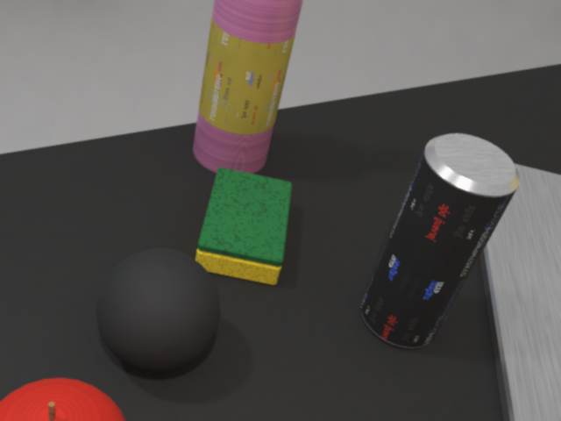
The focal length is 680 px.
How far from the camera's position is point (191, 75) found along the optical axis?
1812 mm

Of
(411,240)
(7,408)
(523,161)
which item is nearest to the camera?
(7,408)

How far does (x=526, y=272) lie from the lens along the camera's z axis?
19.35 inches

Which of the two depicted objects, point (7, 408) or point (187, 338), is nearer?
point (7, 408)

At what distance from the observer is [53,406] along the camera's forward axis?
0.27 metres

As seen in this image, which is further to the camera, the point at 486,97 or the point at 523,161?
the point at 486,97

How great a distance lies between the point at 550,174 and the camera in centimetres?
60.1

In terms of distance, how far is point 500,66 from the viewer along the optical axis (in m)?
2.26

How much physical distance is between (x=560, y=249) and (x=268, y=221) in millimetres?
234

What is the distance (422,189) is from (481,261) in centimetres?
16.6

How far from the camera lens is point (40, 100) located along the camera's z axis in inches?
62.61

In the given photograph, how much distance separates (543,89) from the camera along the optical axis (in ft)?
2.49

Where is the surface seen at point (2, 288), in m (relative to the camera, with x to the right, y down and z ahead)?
(-0.165, 0.046, 0.401)

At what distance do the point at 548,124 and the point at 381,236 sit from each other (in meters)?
0.30

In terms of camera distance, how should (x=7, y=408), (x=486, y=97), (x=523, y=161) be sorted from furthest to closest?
(x=486, y=97) > (x=523, y=161) > (x=7, y=408)

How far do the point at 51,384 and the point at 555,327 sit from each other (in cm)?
32.6

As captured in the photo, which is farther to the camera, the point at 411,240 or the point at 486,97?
the point at 486,97

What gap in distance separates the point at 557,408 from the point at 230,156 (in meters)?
0.28

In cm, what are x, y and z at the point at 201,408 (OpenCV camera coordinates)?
(-4.3, 10.8, 36.7)

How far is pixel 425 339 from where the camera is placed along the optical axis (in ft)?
1.39

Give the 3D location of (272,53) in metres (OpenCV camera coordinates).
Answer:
(-0.006, -0.108, 0.463)

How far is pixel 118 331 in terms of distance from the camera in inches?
13.44
